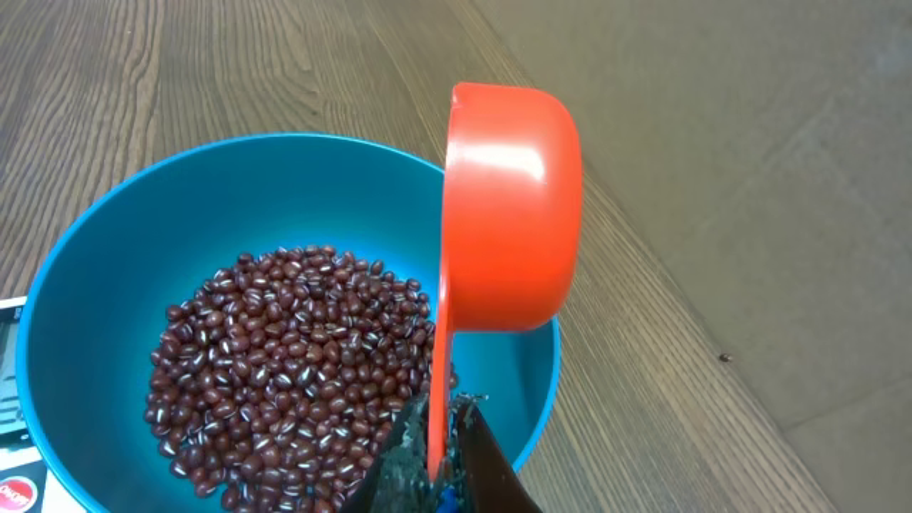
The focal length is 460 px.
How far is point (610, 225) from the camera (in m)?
0.407
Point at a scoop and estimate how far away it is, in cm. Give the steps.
Location: (515, 158)
Opposite edges: (438, 280), (568, 289)
Span in pixels = √((568 − 438)² + (289 − 280)²) = 130 px
True span ≈ 2.9 cm
Depth = focal length × true span / span in pixels = 460 × 2.9 / 130 = 10.3 cm
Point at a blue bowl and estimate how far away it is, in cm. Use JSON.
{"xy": [315, 187], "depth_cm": 22.2}
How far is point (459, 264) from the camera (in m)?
0.096
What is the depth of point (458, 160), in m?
0.097
